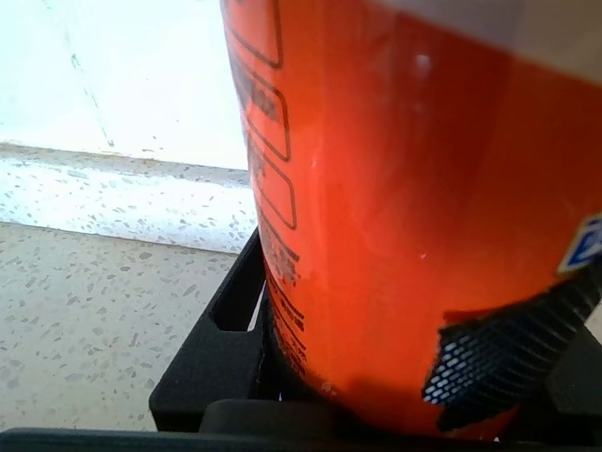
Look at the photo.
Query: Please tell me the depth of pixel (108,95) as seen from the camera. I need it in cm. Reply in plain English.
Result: 18.0 centimetres or so.
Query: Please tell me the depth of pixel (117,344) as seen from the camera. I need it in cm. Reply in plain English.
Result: 17.4 centimetres or so.
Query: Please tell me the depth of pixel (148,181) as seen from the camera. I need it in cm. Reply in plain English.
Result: 19.1 centimetres or so.
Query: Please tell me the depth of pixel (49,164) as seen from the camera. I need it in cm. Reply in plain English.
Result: 20.1 centimetres or so.
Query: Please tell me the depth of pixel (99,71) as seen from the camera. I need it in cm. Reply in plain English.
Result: 17.3 centimetres or so.
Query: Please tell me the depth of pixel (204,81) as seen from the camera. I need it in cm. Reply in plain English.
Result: 16.3 centimetres or so.
